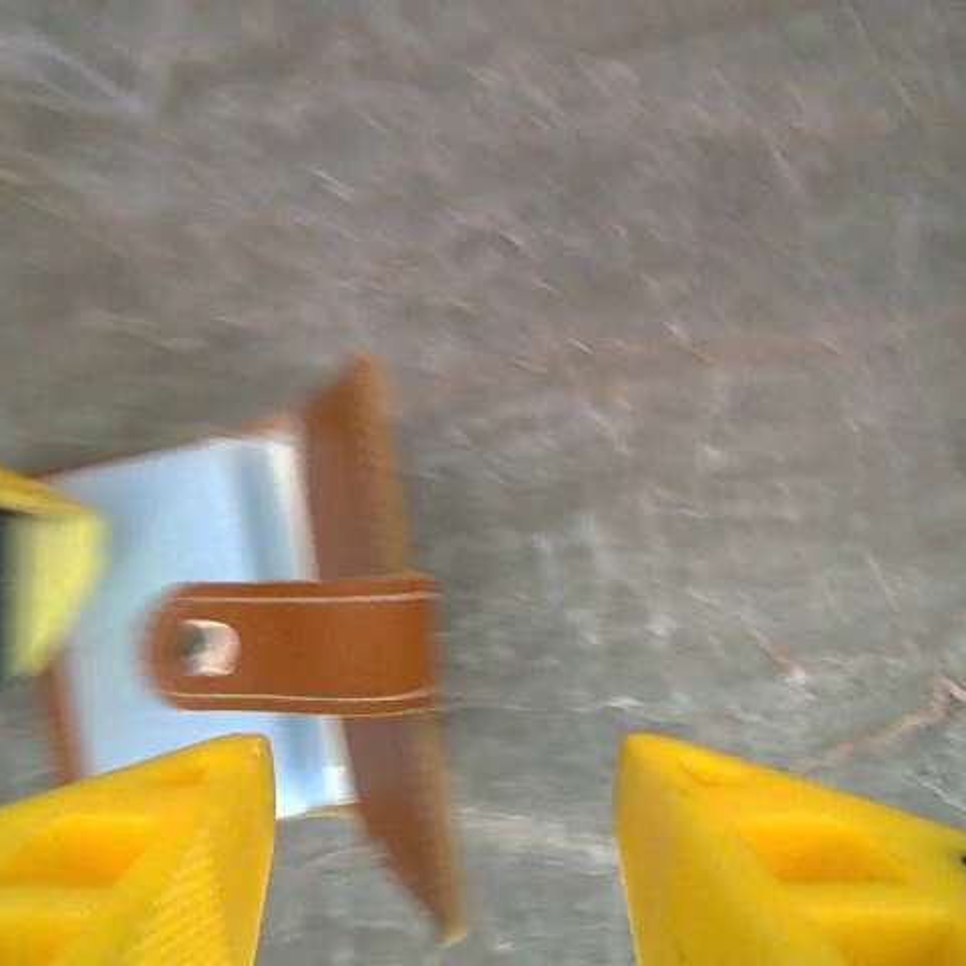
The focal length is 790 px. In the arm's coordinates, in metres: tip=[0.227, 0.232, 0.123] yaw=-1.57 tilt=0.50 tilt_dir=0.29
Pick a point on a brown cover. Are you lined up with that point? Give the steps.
Brown cover: at (347, 634)
Going straight down, the gripper lands at: (511, 623)
Error right in the picture ≈ -0.023 m
Error up in the picture ≈ 0.009 m
Picture right, in the arm's axes = (cos(yaw), sin(yaw)) = (cos(-1.57), sin(-1.57)) = (0.001, -1.000)
Picture up, in the arm's axes = (-sin(yaw), cos(yaw)) = (1.000, 0.001)
Move = error right × picture right + error up × picture up = -0.023 × (0.001, -1.000) + 0.009 × (1.000, 0.001) = (0.009, 0.023) m
New position = tip + move = (0.227, 0.232) + (0.009, 0.023) = (0.236, 0.255) m
Length of the move = √(0.009² + 0.023²) = 0.025 m
Lined up (within 0.02 m)? 0.025 ≥ 0.02, so no
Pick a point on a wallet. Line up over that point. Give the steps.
Wallet: at (258, 608)
Going straight down, the gripper lands at: (511, 623)
Error right in the picture ≈ -0.039 m
Error up in the picture ≈ 0.013 m
Picture right, in the arm's axes = (cos(yaw), sin(yaw)) = (cos(-1.57), sin(-1.57)) = (0.001, -1.000)
Picture up, in the arm's axes = (-sin(yaw), cos(yaw)) = (1.000, 0.001)
Move = error right × picture right + error up × picture up = -0.039 × (0.001, -1.000) + 0.013 × (1.000, 0.001) = (0.013, 0.039) m
New position = tip + move = (0.227, 0.232) + (0.013, 0.039) = (0.240, 0.271) m
Length of the move = √(0.013² + 0.039²) = 0.041 m
Already lined up (within 0.02 m)? 0.041 ≥ 0.02, so no
